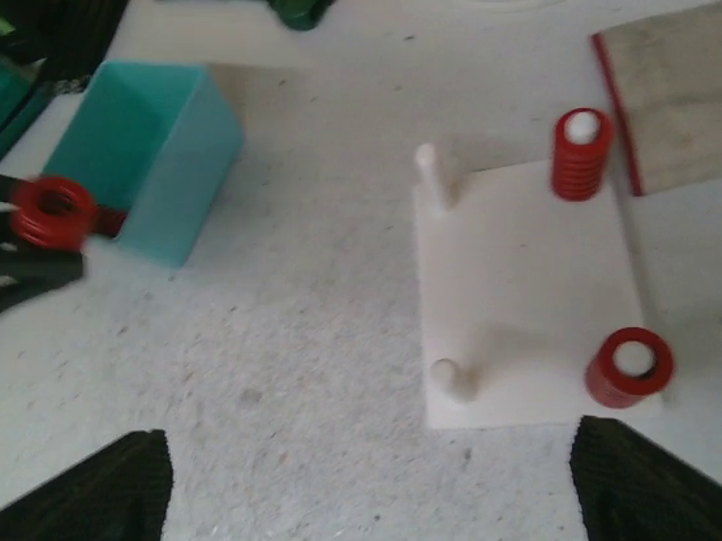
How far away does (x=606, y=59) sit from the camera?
13.16 inches

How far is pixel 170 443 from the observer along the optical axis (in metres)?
0.340

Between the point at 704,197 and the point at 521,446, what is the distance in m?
0.180

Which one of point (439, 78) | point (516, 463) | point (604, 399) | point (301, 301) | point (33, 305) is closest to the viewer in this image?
point (604, 399)

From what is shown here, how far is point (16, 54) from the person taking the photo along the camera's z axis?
0.536m

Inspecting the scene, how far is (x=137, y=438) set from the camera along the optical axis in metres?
0.084

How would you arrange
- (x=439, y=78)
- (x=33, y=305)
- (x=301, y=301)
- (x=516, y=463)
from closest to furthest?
1. (x=516, y=463)
2. (x=301, y=301)
3. (x=439, y=78)
4. (x=33, y=305)

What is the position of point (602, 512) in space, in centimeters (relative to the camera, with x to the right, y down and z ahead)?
(4.0, 4.0, 8.2)

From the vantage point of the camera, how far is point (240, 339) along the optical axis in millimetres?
354

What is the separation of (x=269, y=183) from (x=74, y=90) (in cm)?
26.8

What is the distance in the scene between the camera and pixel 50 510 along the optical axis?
0.204ft

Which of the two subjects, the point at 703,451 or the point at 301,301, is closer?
the point at 703,451

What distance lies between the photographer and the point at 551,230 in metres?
0.303

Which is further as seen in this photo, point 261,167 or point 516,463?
point 261,167

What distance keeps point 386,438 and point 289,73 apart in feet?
1.019

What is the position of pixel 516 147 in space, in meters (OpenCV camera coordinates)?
(0.106, -0.083, 0.345)

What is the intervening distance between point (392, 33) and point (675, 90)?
0.216 metres

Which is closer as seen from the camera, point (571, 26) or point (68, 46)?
point (571, 26)

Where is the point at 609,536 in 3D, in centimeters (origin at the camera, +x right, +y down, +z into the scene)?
(4.0, 4.3, 8.1)

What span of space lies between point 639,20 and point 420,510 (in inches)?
13.61

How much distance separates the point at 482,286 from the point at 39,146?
1.507 feet

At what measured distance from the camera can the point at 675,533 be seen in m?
0.063

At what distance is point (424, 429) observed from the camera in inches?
11.63
